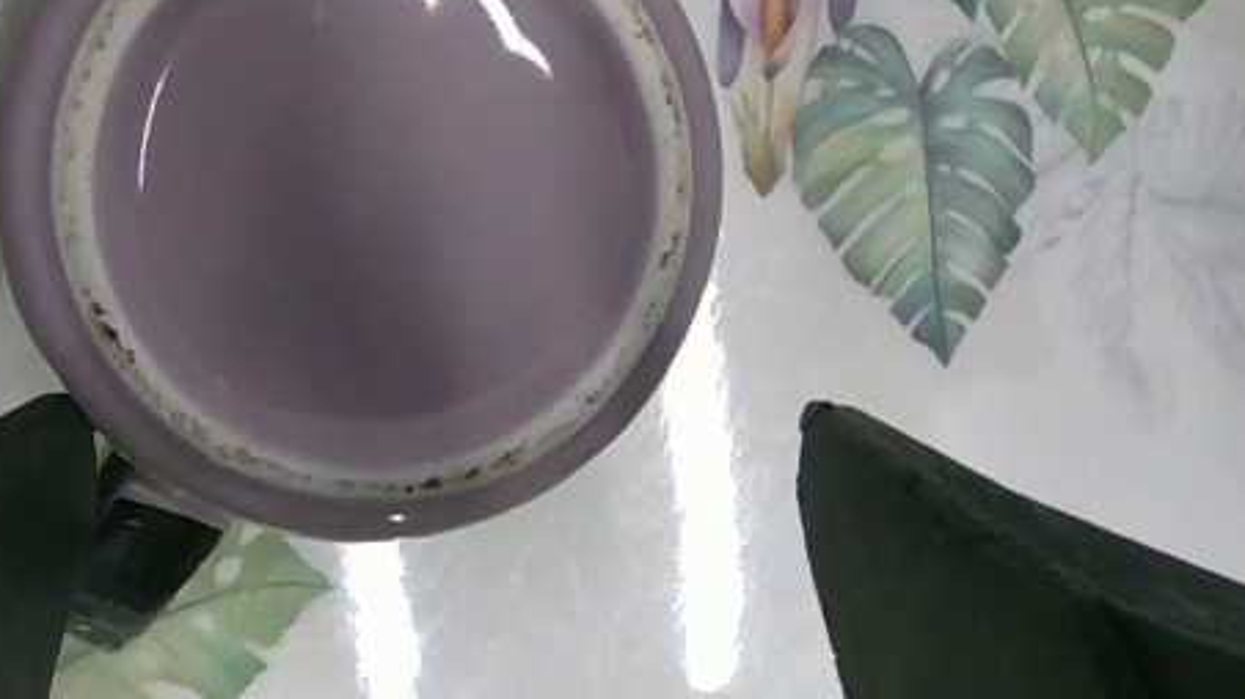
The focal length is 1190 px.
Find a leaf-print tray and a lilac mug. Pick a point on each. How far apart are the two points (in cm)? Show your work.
Leaf-print tray: pixel (1174, 238), depth ≈ 25.8 cm
Lilac mug: pixel (356, 136), depth ≈ 12.9 cm
Difference across the image ≈ 16.7 cm
Depth difference = 25.8 − 12.9 = 12.9 cm
Distance = √(difference across the image² + depth difference²) = √(16.7² + 12.9²) = 21.1 cm
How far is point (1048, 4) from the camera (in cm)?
24.5
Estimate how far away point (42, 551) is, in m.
0.132
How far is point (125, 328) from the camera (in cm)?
12.5
